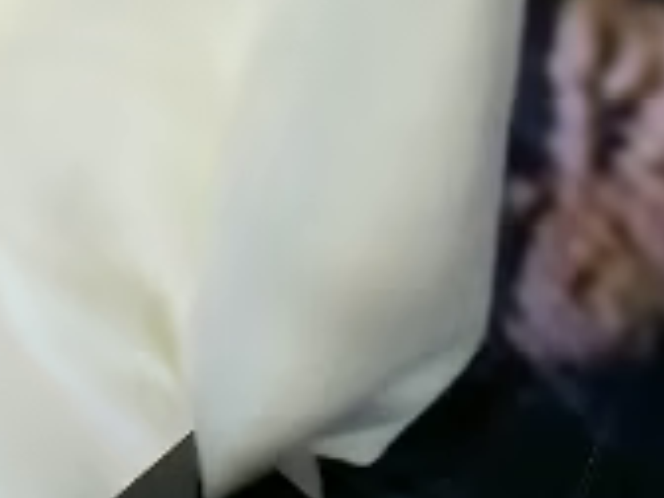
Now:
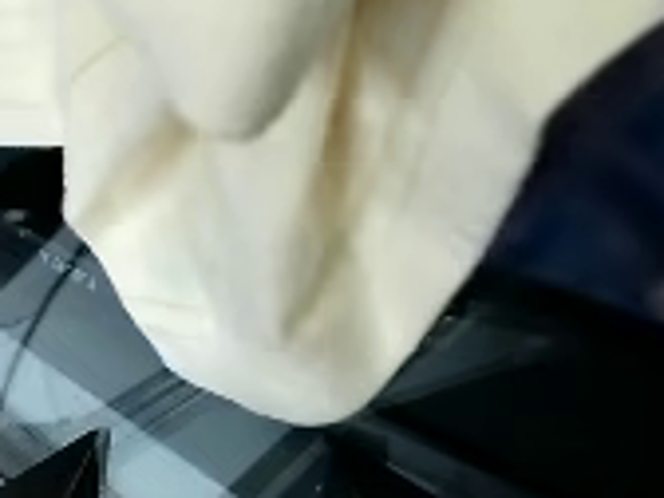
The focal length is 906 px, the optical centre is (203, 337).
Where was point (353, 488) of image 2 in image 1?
on the gripper
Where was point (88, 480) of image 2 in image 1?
on the gripper
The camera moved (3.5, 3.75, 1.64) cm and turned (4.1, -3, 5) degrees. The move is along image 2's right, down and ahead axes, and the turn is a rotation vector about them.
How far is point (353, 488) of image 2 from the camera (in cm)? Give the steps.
In image 1: it moves with the camera, so can't triangulate
Estimated depth ≈ 17.1 cm
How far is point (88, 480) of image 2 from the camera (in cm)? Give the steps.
In image 1: it moves with the camera, so can't triangulate
Estimated depth ≈ 17.9 cm
